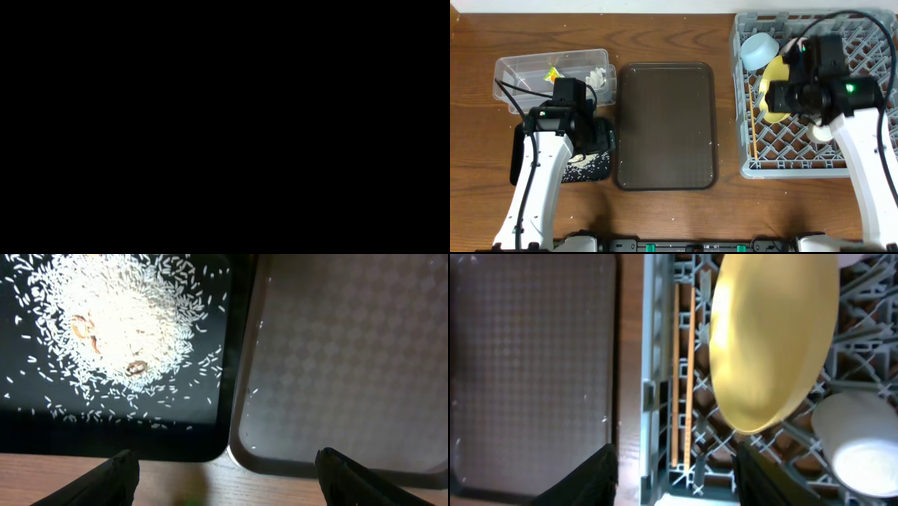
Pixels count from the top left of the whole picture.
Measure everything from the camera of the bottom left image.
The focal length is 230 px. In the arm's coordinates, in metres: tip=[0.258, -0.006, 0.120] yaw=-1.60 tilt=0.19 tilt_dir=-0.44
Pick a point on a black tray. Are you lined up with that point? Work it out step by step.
Black tray: pixel (200, 443)
Spot straight below the gripper: (214, 378)
Gap right in the image ~ -0.015 m
Gap up in the image ~ -0.065 m
Image right, in the arm's axes = (cos(yaw), sin(yaw)) = (cos(-1.60), sin(-1.60)) = (-0.029, -1.000)
Image up, in the arm's axes = (-sin(yaw), cos(yaw)) = (1.000, -0.029)
Move = gap right * image right + gap up * image up = -0.015 * (-0.029, -1.000) + (-0.065) * (1.000, -0.029) = (-0.065, 0.017) m
Target = tip + move = (0.258, -0.006) + (-0.065, 0.017) = (0.193, 0.011) m
Distance to move = sqrt((-0.065)**2 + 0.017**2) = 0.067 m
Lined up (within 0.02 m)? 0.067 >= 0.02, so no
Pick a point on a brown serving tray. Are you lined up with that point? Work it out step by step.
Brown serving tray: pixel (350, 345)
Spot straight below the gripper: (214, 378)
Gap right in the image ~ 0.130 m
Gap up in the image ~ 0.033 m
Image right, in the arm's axes = (cos(yaw), sin(yaw)) = (cos(-1.60), sin(-1.60)) = (-0.029, -1.000)
Image up, in the arm's axes = (-sin(yaw), cos(yaw)) = (1.000, -0.029)
Move = gap right * image right + gap up * image up = 0.130 * (-0.029, -1.000) + 0.033 * (1.000, -0.029) = (0.029, -0.131) m
Target = tip + move = (0.258, -0.006) + (0.029, -0.131) = (0.287, -0.137) m
Distance to move = sqrt(0.029**2 + (-0.131)**2) = 0.134 m
Lined up (within 0.02 m)? 0.134 >= 0.02, so no
